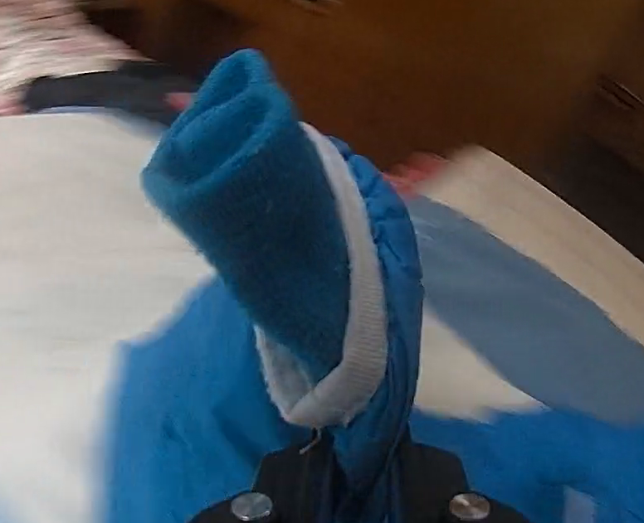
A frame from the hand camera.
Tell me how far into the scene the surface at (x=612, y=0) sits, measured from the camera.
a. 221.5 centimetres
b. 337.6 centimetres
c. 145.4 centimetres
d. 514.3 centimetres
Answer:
c
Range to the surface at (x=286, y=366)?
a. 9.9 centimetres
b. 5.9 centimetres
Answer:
a
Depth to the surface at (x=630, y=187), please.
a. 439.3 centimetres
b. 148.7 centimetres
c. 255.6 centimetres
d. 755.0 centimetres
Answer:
b
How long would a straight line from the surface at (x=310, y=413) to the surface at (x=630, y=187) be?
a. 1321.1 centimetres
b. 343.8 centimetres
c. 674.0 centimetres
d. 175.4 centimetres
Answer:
d
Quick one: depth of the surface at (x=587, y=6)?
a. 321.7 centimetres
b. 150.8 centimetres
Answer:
b
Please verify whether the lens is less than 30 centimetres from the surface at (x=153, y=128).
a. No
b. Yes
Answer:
a
